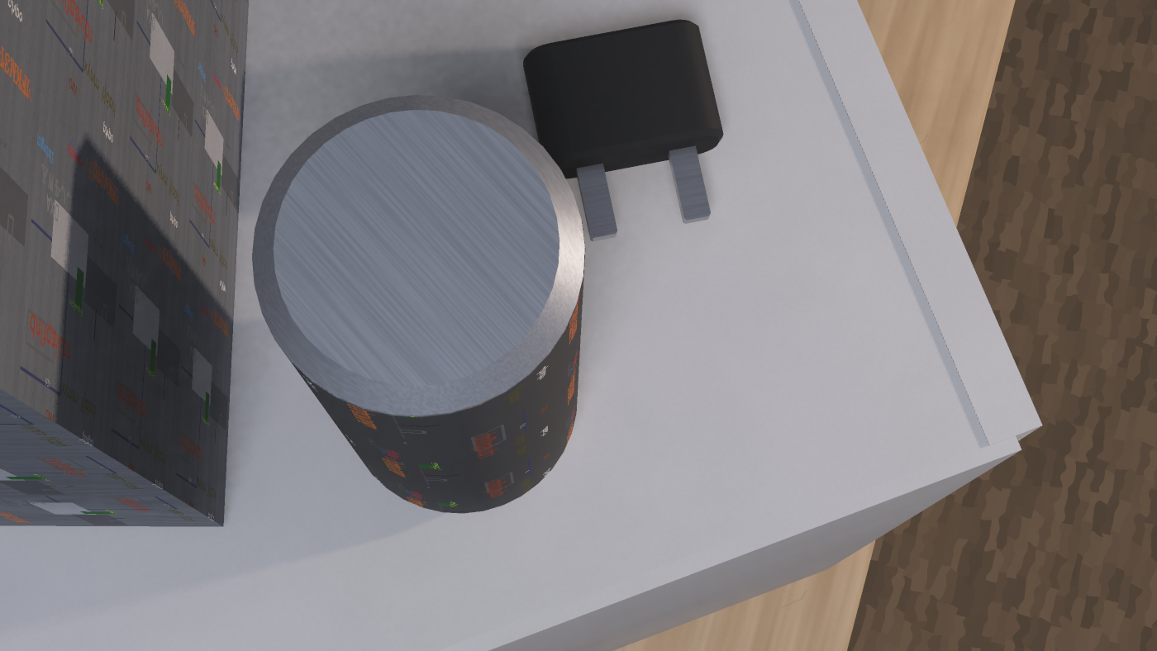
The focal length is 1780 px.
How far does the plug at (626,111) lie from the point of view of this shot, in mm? around 409 mm
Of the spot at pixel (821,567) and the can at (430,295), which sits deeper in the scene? the spot at pixel (821,567)
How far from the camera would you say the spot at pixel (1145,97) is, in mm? around 1658 mm
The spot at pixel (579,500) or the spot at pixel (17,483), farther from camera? the spot at pixel (579,500)
